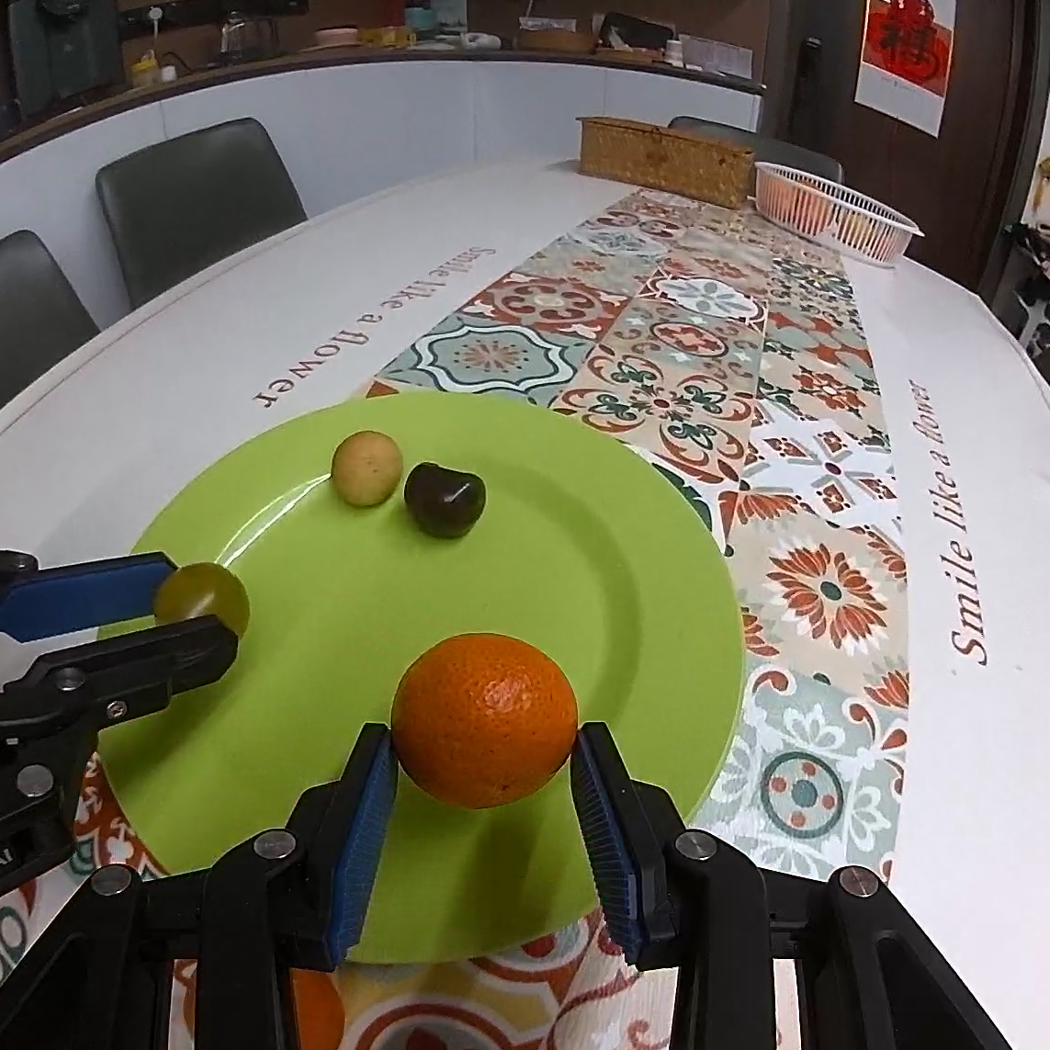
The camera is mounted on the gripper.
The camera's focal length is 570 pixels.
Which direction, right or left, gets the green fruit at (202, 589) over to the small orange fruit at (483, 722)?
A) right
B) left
A
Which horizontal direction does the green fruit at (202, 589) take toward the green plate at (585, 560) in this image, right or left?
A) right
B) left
A
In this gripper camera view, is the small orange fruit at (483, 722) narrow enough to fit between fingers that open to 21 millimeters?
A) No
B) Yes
A
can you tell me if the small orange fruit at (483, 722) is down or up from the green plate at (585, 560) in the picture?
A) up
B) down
B
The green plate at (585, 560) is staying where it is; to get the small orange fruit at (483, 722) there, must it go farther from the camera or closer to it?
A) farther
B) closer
A
